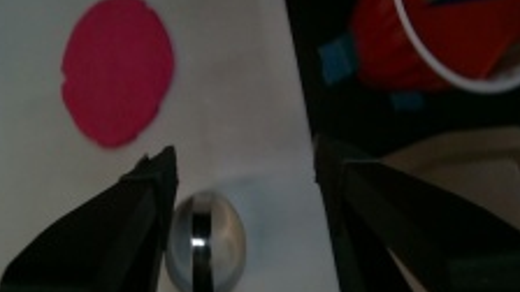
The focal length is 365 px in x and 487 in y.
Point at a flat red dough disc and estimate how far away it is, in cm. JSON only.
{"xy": [117, 65], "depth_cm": 26.9}
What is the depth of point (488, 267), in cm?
7.1
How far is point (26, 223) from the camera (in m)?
0.262
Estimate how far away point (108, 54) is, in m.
0.269
